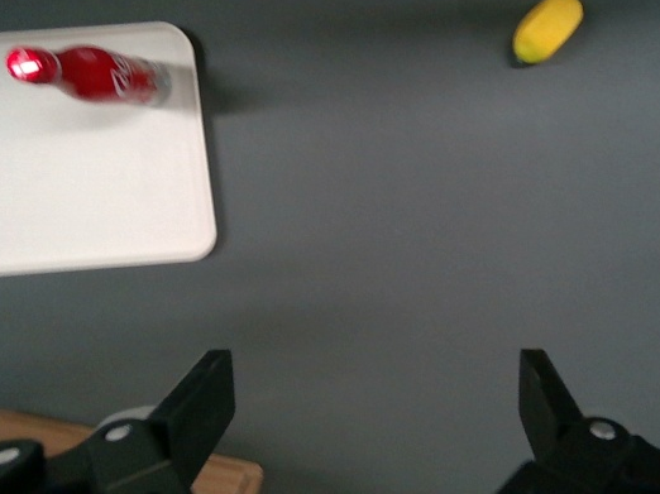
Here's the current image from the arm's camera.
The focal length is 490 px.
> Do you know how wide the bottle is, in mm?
46
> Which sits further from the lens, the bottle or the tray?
tray
